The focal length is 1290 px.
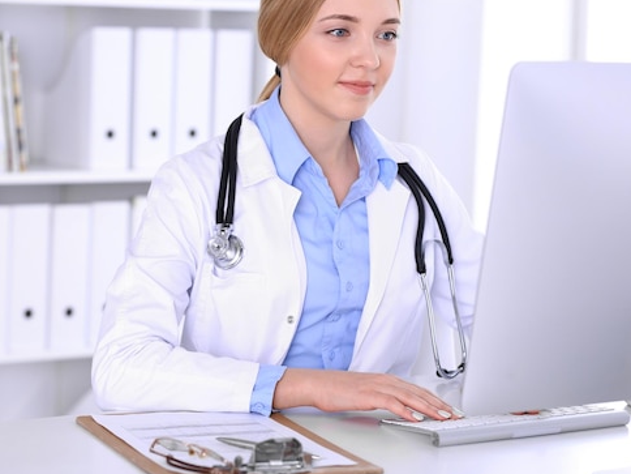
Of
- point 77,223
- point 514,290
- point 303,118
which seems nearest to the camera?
point 514,290

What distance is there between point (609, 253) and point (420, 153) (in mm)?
887

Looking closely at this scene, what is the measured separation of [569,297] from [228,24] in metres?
2.08

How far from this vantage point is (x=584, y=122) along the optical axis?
137 cm

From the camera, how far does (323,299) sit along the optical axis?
2008mm

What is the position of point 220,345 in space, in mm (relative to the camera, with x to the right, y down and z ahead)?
(-146, 167, 1986)

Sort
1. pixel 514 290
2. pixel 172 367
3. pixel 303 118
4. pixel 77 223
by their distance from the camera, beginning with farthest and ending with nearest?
1. pixel 77 223
2. pixel 303 118
3. pixel 172 367
4. pixel 514 290

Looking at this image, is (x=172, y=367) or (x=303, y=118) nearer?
(x=172, y=367)

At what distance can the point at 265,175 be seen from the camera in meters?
1.99

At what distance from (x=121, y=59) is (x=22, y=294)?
0.60m

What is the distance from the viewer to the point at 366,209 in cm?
206

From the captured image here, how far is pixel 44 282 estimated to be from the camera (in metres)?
3.05

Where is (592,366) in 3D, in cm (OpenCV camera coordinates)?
(31, 15, 147)

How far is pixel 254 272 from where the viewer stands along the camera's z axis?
1945mm

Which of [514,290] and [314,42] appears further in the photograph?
[314,42]

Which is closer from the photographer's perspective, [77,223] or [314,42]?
[314,42]

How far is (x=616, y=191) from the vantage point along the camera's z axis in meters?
1.40

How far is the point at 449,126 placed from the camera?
135 inches

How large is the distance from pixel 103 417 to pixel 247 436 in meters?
0.20

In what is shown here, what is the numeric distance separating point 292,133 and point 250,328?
323 millimetres

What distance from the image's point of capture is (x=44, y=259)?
3.03m

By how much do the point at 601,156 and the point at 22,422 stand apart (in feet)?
2.59

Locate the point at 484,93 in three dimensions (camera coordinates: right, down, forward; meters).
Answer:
(0.45, -0.38, 3.45)
